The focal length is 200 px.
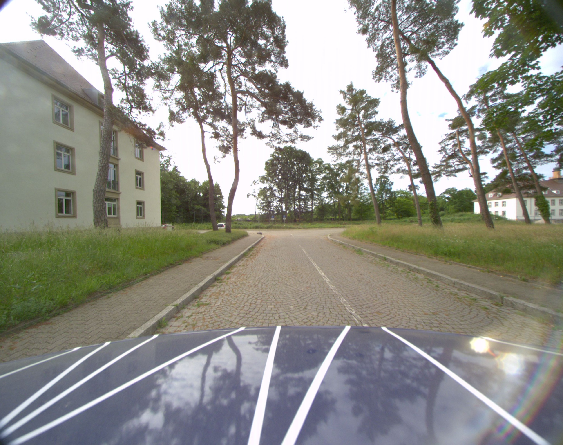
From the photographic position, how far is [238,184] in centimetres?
1830

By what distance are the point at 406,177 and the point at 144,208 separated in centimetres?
3686

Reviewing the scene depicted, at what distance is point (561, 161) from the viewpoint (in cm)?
3011

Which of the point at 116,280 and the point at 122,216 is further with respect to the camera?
the point at 122,216

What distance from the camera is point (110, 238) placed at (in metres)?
6.07

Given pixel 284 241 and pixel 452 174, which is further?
pixel 452 174

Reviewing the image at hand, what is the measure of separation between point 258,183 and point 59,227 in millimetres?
63786

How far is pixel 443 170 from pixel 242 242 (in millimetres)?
39352

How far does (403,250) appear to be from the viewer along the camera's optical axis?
374 inches

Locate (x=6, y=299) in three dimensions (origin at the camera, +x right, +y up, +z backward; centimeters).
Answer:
(-390, -109, -285)

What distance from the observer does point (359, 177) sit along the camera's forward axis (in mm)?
31022

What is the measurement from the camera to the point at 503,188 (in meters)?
35.9

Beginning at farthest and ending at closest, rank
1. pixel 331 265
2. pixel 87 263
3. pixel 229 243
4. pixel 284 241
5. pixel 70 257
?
pixel 284 241 > pixel 229 243 > pixel 331 265 > pixel 70 257 > pixel 87 263

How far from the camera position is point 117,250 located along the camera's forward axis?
21.6 feet

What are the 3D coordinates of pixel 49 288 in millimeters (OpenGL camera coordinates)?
(-4205, -1182, -3647)

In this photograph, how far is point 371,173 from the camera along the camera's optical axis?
105 feet

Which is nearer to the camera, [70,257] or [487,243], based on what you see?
[70,257]

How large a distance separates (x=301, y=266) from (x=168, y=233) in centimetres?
557

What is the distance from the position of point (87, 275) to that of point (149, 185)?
25.3 metres

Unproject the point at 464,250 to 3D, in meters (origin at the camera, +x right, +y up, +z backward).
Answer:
(6.30, -0.96, -7.11)

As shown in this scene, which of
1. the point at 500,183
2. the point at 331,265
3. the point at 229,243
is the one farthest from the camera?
the point at 500,183

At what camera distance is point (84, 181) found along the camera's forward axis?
17327mm

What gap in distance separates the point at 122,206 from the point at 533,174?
196 ft
